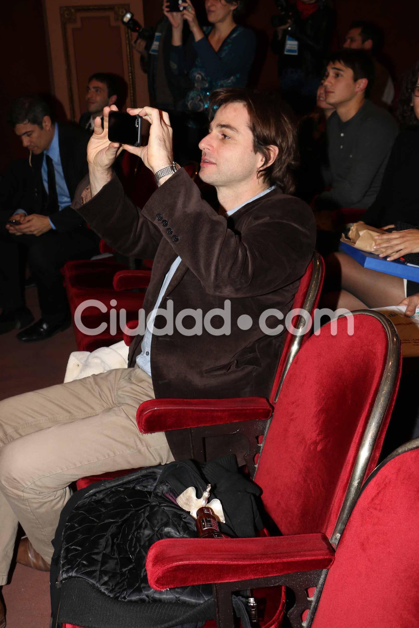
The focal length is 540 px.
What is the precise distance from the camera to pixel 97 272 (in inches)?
103

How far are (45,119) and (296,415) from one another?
8.16 feet

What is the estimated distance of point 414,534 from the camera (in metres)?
0.73

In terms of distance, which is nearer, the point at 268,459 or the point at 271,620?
the point at 271,620

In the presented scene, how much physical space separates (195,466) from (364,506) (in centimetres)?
44

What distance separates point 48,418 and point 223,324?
0.54m

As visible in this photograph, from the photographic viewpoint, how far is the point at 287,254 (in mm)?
1227

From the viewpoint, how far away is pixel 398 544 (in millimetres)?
754

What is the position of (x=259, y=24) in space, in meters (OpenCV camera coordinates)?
(0.45, -2.63, 4.93)

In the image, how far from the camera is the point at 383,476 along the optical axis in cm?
80

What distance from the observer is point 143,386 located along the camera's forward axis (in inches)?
56.2

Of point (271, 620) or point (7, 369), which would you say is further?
point (7, 369)

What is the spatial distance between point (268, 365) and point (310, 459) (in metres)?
0.36

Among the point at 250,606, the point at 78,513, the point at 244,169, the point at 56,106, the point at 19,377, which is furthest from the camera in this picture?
the point at 56,106

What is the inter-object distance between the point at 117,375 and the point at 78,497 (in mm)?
403

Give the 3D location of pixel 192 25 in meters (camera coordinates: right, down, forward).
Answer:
(-0.09, -1.54, 2.89)

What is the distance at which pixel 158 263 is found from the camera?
147 centimetres

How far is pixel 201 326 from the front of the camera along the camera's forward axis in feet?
4.34

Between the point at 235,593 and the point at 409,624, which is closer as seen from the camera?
the point at 409,624

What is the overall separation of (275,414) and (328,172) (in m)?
2.26

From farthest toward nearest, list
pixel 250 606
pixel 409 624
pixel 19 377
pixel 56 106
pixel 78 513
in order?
1. pixel 56 106
2. pixel 19 377
3. pixel 78 513
4. pixel 250 606
5. pixel 409 624

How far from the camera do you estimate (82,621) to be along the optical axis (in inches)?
37.1

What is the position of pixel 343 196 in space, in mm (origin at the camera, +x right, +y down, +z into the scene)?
(690, -607, 2815)
